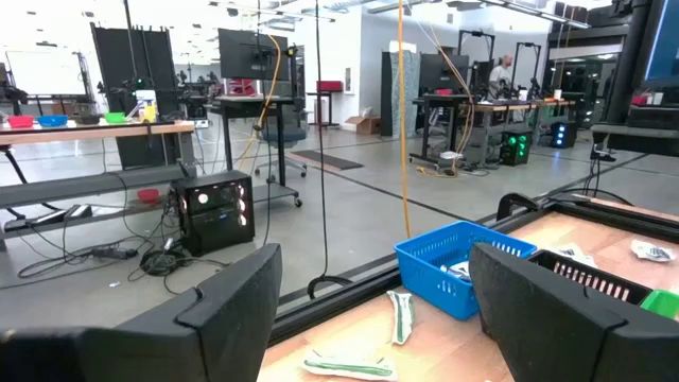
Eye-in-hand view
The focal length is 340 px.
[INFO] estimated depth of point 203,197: 1.82 meters
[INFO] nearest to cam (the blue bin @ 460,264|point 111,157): the blue bin @ 460,264
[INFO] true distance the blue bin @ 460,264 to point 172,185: 1.75 meters
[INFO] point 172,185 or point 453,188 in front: point 172,185
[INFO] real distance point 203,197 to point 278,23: 3.44 meters
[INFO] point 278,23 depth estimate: 4.44 meters
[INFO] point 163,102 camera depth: 2.40 meters
